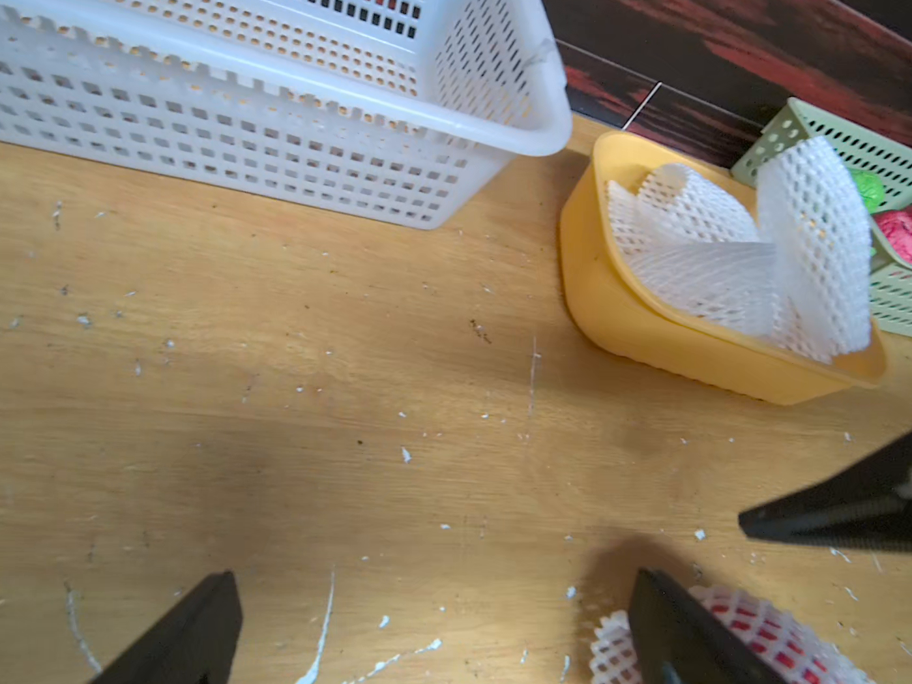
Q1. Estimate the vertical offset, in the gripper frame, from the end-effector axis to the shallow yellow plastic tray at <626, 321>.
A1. Move 2.5 cm down.

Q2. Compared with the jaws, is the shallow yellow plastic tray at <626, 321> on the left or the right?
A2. Should be right.

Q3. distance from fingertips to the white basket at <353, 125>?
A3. 18.8 cm away.

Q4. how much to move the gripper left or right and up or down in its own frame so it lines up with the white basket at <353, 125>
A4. Go 3.4 cm left and 8.2 cm up.

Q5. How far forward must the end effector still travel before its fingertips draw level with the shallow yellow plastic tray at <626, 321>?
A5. It's 19.4 cm.

